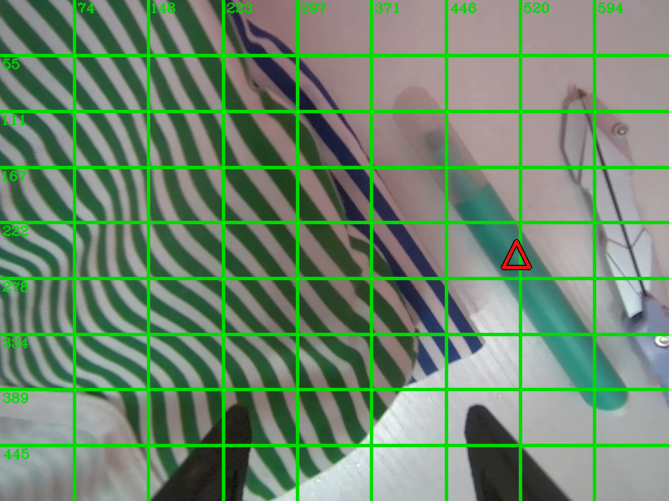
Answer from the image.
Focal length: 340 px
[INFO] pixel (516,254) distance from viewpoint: 13 cm
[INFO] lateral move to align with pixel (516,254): right: 6 cm
